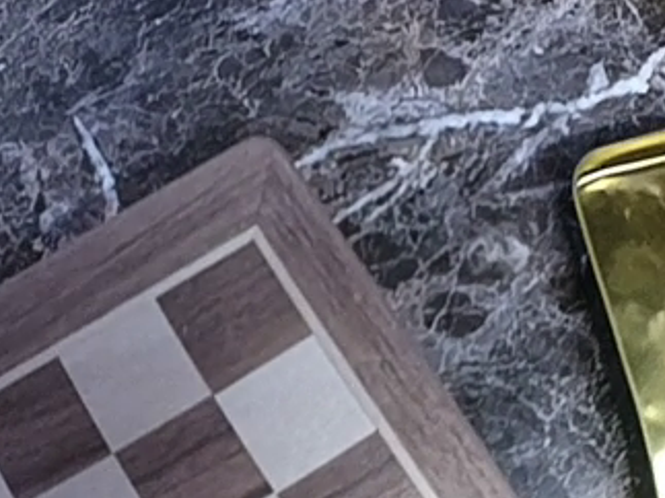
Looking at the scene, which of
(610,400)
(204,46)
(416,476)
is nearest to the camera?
(416,476)

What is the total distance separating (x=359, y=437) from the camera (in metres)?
0.178

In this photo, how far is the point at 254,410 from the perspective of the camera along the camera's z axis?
178 mm

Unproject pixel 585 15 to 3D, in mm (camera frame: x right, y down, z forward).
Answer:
(97, -87, 247)

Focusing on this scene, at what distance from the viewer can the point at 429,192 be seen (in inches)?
8.82

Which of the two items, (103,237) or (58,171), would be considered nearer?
(103,237)

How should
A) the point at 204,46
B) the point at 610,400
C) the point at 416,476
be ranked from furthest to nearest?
1. the point at 204,46
2. the point at 610,400
3. the point at 416,476

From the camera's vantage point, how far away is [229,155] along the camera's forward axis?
0.195 meters

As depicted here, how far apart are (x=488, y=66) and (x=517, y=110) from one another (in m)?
0.018

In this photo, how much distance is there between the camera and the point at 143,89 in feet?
0.739

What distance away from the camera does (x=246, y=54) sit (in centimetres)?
23.2

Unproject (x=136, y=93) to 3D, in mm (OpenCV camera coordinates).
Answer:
(-65, -51, 225)

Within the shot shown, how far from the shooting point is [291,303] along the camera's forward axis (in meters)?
0.186

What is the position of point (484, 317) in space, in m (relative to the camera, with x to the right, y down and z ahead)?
(0.047, 0.021, 0.215)

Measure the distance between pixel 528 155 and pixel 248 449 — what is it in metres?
0.132

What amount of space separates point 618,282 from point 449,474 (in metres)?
0.087

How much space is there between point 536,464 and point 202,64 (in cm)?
16.8

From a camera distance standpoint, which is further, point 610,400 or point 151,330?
point 610,400

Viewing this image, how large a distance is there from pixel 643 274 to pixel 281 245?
4.74 inches

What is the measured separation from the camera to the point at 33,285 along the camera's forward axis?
18.2 cm

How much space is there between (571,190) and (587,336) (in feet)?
0.161

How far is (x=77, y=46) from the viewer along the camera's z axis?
228 mm

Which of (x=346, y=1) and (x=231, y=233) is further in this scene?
(x=346, y=1)
